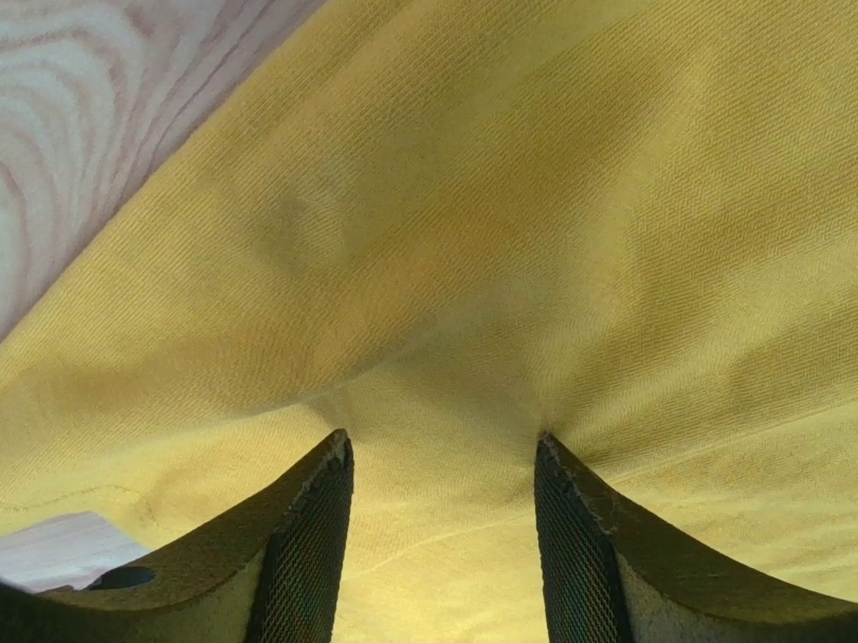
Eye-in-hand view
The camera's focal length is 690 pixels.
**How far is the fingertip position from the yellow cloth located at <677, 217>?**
I'd put it at 71 millimetres.

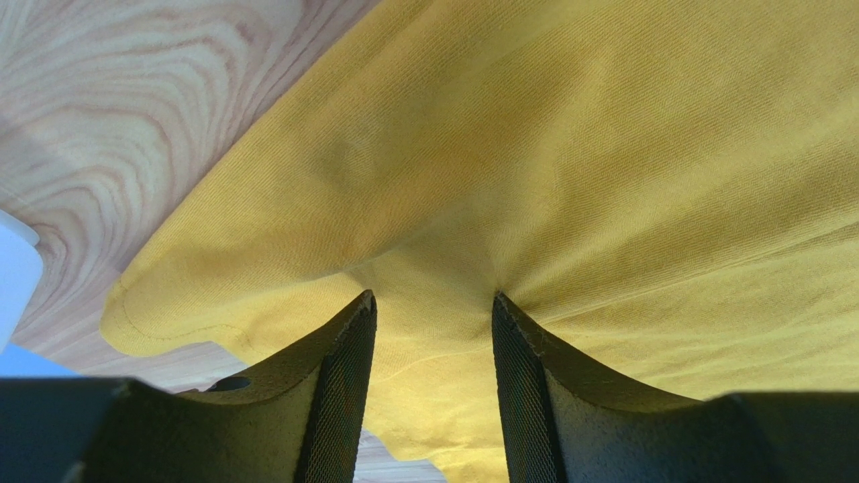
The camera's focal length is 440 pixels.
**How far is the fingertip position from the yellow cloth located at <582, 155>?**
I'd put it at 71 millimetres.

